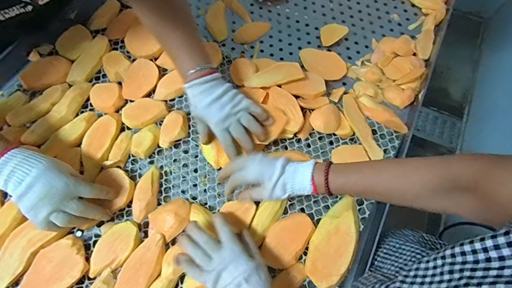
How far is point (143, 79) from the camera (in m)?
0.60
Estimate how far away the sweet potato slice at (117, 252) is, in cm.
46.3
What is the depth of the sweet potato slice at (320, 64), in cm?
64.4
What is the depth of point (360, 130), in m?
0.55
